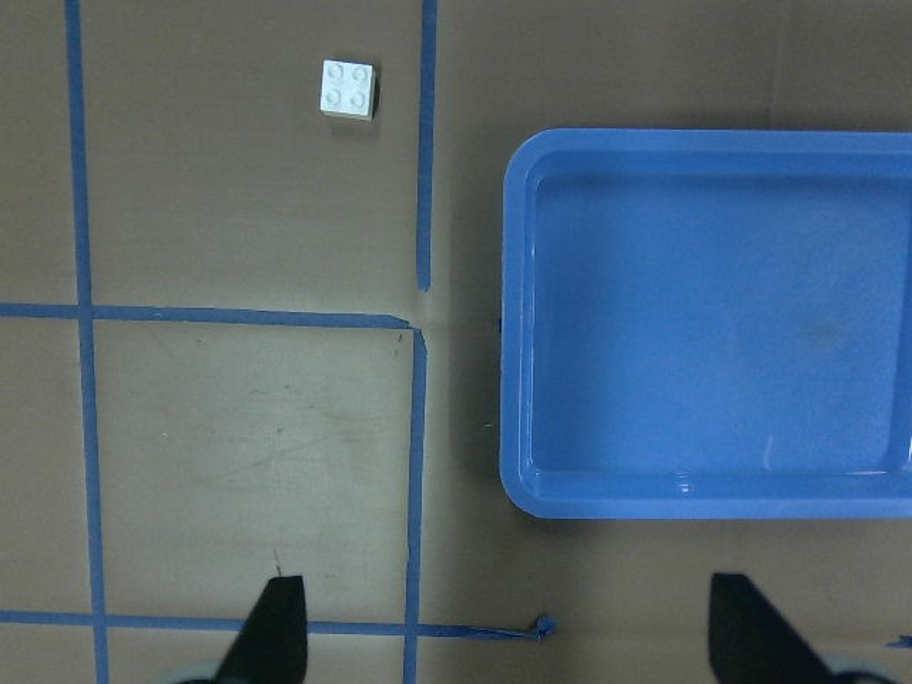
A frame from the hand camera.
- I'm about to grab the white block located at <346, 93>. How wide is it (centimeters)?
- Approx. 3.4 cm.
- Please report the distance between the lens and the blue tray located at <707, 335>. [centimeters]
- Approx. 47.8 cm.
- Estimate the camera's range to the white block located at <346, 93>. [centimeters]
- Approx. 43.5 cm.
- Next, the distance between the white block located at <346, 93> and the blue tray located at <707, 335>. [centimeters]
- Approx. 30.2 cm.
